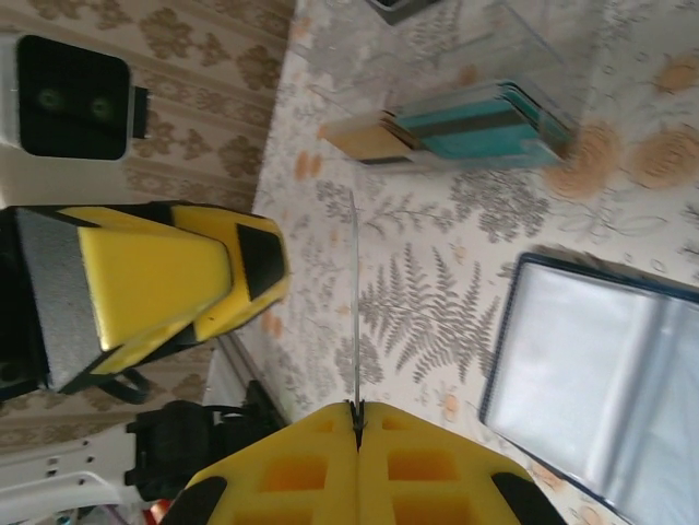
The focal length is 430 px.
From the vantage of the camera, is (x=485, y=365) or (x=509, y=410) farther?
(x=485, y=365)

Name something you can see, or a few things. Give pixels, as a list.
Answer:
- clear tray [546,66]

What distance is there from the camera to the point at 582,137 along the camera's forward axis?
0.224m

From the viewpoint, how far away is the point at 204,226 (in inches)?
6.41

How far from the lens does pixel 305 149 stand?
0.523 m

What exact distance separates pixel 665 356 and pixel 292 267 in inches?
15.66

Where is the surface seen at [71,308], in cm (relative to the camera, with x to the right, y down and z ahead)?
(-8.1, 1.4, 12.2)

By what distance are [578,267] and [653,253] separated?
0.032 meters

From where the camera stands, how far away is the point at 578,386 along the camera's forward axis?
0.202 metres

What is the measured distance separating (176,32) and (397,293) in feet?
1.721

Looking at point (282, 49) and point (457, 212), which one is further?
point (282, 49)

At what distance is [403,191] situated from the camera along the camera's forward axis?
0.349m

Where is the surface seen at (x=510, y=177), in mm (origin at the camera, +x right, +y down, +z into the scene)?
(97, -52, 261)

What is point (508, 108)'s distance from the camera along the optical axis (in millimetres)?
207

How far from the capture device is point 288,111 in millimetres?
585

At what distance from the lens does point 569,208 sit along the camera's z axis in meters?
0.226

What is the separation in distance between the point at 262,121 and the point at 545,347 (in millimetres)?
603

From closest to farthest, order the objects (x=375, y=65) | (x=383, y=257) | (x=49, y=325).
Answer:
(x=49, y=325), (x=383, y=257), (x=375, y=65)
